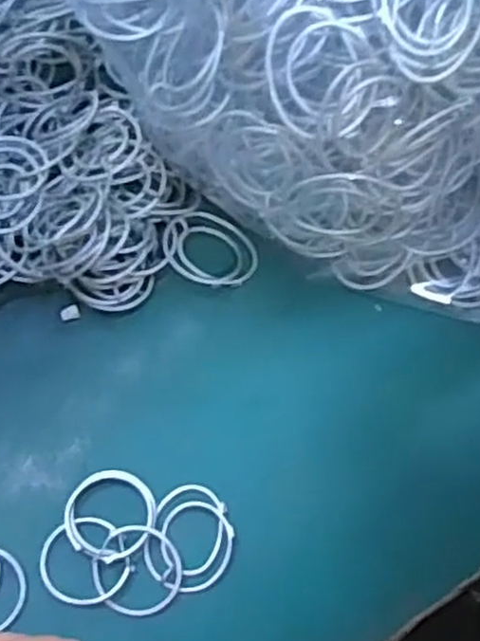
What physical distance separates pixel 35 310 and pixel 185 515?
129mm

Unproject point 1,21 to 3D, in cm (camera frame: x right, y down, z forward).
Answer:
(-12.1, -14.7, 40.9)

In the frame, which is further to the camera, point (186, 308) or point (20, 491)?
point (186, 308)

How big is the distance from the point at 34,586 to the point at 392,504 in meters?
0.179

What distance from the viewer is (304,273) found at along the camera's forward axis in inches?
15.59

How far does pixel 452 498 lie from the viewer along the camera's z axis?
374 millimetres

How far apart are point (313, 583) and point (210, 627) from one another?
0.187 feet

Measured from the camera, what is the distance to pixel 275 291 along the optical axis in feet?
1.282

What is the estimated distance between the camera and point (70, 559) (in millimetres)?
326

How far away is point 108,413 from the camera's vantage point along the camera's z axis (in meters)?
0.357

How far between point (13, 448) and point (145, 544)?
0.079m

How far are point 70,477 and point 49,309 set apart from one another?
0.287ft

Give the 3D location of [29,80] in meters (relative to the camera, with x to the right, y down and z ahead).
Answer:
(-0.107, -0.118, 0.406)

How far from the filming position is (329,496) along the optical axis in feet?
1.212

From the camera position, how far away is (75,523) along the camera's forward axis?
33.2 cm

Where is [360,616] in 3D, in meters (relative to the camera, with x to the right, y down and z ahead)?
(0.060, 0.147, 0.356)

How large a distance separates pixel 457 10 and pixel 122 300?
0.188 meters

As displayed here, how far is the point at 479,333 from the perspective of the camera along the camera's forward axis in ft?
1.281

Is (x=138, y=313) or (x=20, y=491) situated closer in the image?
(x=20, y=491)

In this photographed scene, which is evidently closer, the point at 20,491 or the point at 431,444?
the point at 20,491

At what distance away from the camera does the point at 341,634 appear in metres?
0.351
